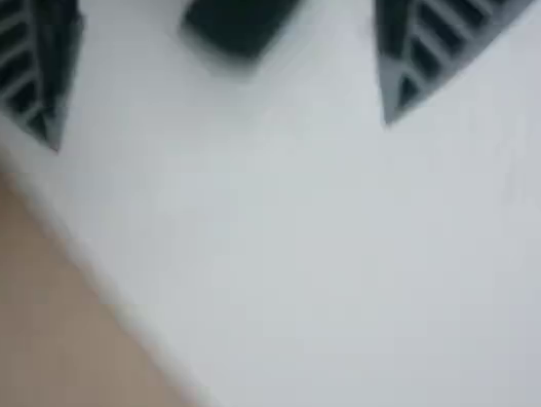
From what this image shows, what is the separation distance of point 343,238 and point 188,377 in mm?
81

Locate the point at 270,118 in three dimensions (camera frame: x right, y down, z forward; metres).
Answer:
(0.000, -0.038, 0.210)

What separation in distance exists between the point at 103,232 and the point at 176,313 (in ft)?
0.150

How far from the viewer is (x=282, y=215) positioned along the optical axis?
0.195m

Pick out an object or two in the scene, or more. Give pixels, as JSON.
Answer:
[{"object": "black sleeve", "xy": [249, 1]}]

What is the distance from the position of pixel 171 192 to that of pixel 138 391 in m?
0.078

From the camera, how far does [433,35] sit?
0.089 meters

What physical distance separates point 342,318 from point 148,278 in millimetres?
79

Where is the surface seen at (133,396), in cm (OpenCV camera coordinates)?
(-5.0, 7.1, 17.3)

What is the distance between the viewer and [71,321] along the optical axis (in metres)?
0.183

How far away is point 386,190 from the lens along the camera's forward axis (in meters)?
0.198

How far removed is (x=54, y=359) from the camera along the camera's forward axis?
0.585ft

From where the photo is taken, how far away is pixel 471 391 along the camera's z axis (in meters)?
0.171

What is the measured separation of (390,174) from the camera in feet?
0.658

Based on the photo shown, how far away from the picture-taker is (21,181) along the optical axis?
20.2 centimetres
